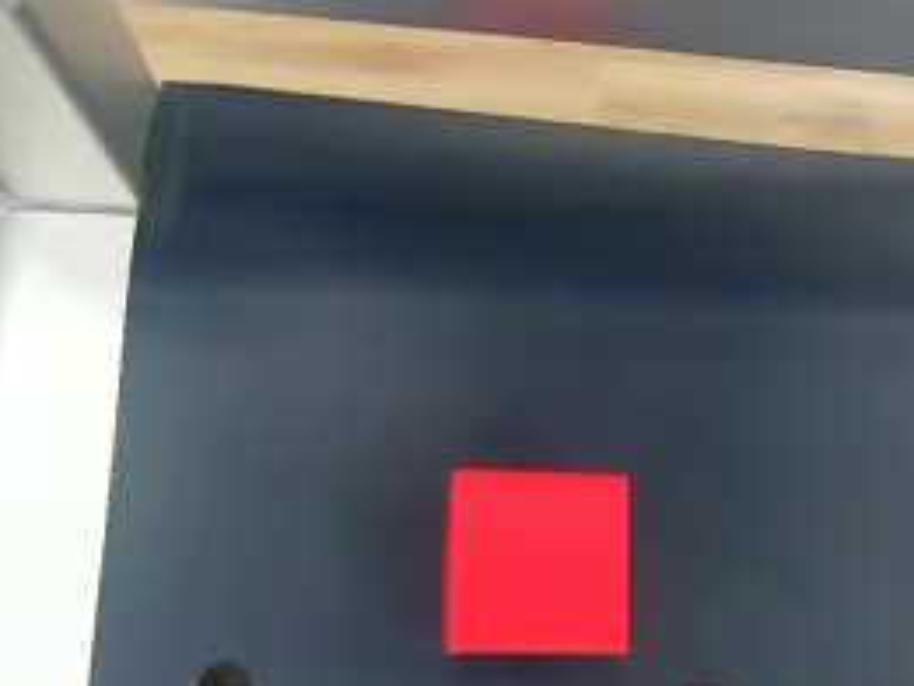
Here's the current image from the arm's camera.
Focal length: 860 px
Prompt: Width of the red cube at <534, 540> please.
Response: My estimate is 3.0 cm.

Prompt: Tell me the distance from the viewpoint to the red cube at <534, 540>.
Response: The red cube at <534, 540> sits about 14.3 cm away.

